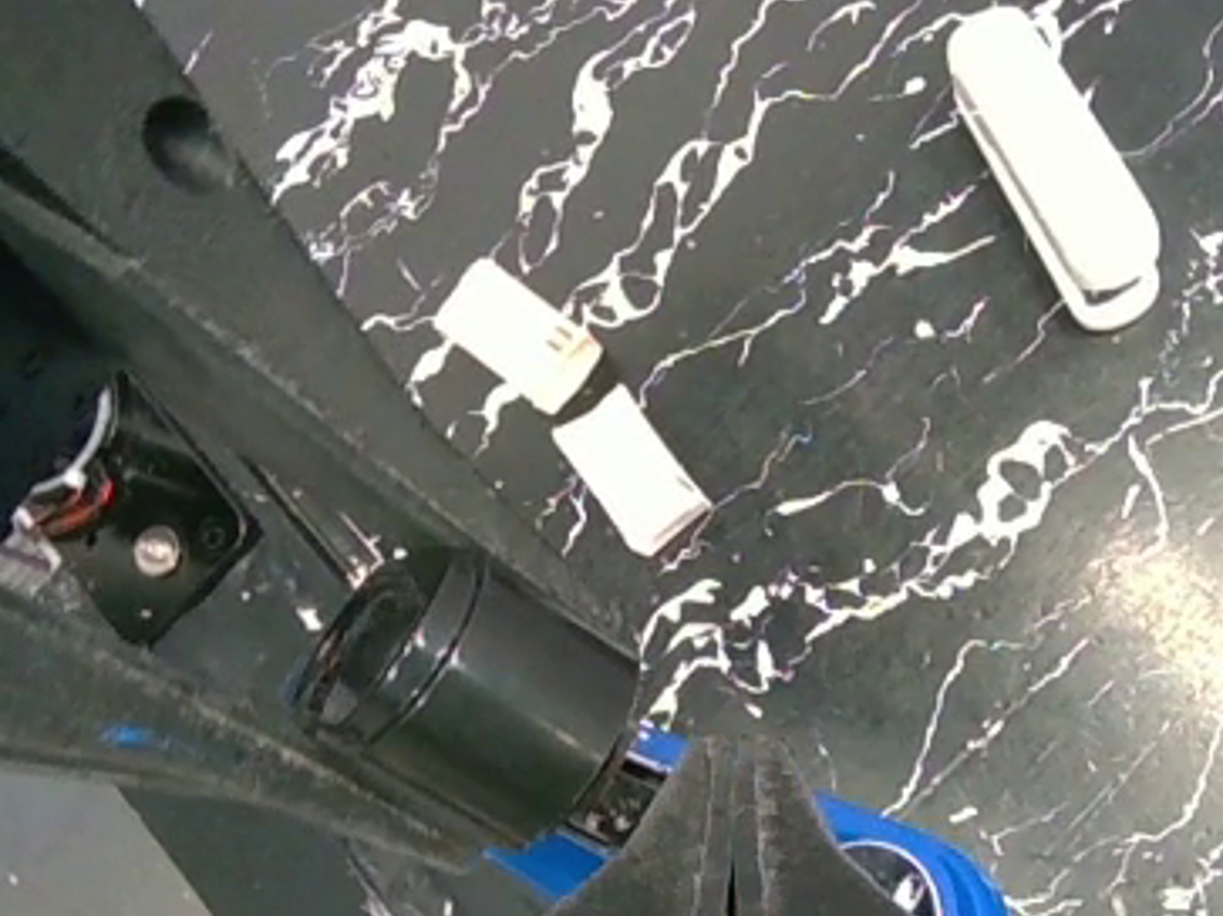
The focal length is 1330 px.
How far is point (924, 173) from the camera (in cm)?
46.0
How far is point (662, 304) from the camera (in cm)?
47.8
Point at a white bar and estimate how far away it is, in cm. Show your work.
Position in the image: (1079, 207)
Opposite edges: (976, 18), (1141, 315)
Size in pixels = √((1141 − 976)² + (315 − 18)²) = 340 px
True size ≈ 10.9 cm
Distance = focal length × true size ÷ size in pixels = 1330 × 10.9 ÷ 340 = 42.6 cm
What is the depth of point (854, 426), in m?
0.453
